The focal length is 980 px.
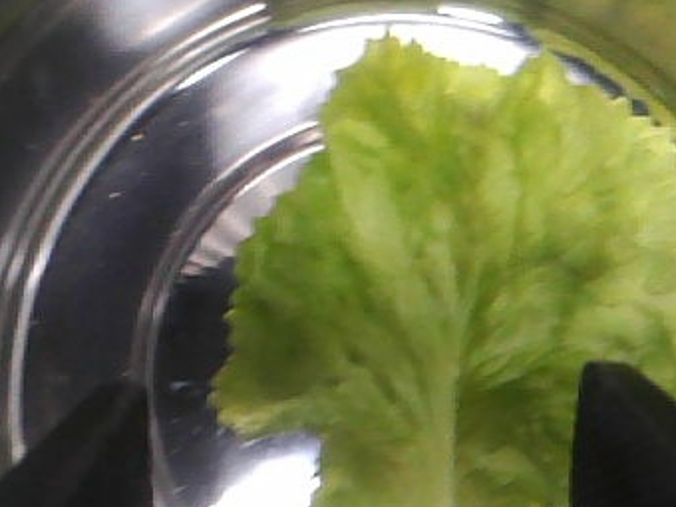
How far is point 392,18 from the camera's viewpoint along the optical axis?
24.1 cm

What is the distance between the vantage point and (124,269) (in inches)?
9.89

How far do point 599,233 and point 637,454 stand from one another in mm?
141

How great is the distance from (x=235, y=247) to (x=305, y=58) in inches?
2.06

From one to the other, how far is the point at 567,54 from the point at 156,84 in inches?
4.02

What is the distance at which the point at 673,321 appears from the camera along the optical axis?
22.5 cm

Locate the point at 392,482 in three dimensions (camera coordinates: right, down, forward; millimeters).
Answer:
(12, 50, 222)

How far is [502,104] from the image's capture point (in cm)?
24.2

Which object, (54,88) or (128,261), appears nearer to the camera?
(54,88)

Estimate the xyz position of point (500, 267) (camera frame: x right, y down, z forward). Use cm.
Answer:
(3.8, 0.3, 23.3)

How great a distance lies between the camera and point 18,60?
19.9 cm

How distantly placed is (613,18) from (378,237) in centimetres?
7.5

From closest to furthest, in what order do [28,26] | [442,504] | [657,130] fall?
[28,26] → [442,504] → [657,130]

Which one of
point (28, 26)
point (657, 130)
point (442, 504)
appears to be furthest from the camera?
point (657, 130)

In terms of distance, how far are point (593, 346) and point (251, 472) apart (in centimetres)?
8.6

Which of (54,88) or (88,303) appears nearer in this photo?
(54,88)

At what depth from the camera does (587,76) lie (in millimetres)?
245

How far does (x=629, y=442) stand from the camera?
0.101 meters

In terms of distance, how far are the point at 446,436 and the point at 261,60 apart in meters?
0.100

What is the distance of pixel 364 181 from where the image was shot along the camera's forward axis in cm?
23.6

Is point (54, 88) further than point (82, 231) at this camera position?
No

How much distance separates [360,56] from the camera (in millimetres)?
241

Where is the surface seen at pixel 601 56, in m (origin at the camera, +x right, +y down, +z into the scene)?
(0.065, -0.048, 0.239)
